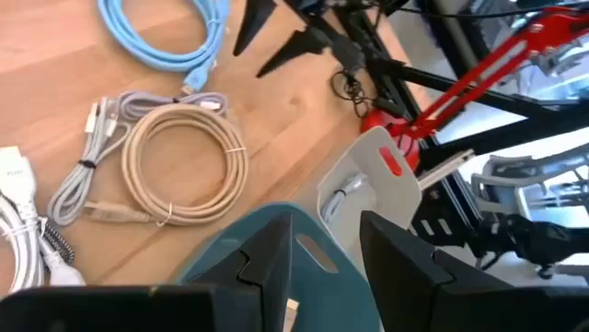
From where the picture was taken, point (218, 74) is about 38.3 centimetres away.
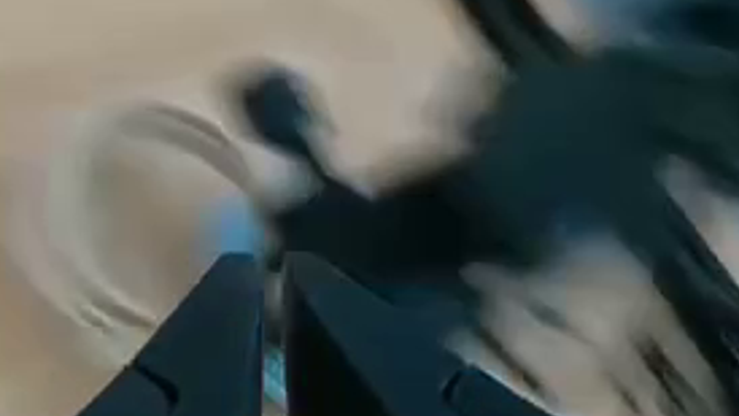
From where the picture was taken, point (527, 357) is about 61.0 centimetres away.
